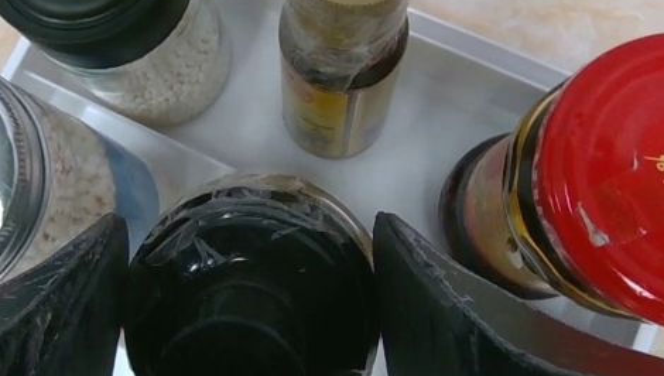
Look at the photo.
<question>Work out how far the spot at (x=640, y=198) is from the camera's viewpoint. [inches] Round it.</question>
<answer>Estimated at 5 inches.</answer>
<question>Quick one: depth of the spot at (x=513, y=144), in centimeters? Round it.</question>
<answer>About 17 centimeters.</answer>
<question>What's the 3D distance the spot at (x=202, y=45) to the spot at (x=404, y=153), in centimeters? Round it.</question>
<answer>Somewhere around 10 centimeters.</answer>
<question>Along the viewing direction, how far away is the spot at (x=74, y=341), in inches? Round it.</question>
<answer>Its depth is about 3 inches.</answer>
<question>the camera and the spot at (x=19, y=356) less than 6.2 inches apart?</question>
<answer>Yes</answer>
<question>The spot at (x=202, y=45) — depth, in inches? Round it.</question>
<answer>Approximately 9 inches.</answer>
